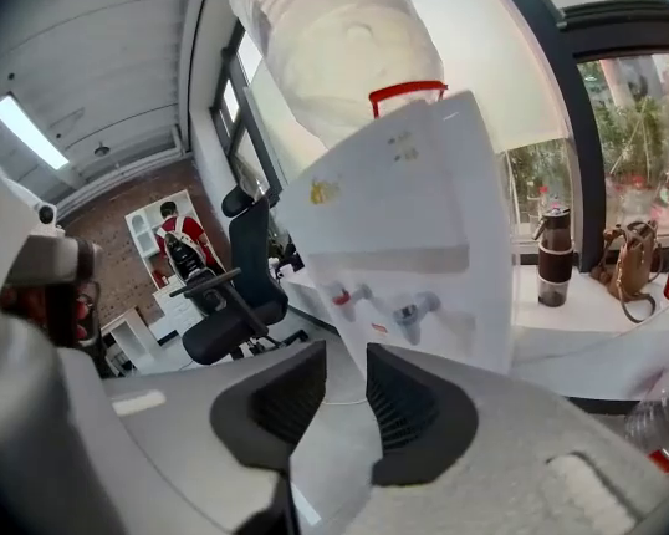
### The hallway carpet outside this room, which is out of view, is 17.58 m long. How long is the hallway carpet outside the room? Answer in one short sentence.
The hallway carpet is 17.58 m long.

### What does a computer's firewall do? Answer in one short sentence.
A firewall monitors network traffic and blocks connections that break its rules.

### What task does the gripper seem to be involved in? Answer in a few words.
Possibly operating a water dispenser

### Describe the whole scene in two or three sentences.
A gripper with two black fingers points toward a white water dispenser with a large bottle on top, in a bright room with windows. Behind it are a black office chair, white shelves, a brick wall and a person in red. On the right, a dark bottle and a brown bag sit on a white ledge by the window.

### I'm trying to figure out if the spot at (266, 297) or the dispenser at (407, 227) is closer to the camera. Which? Answer in a sentence.
The dispenser at (407, 227) is closer to the camera.

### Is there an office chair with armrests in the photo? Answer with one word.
Yes

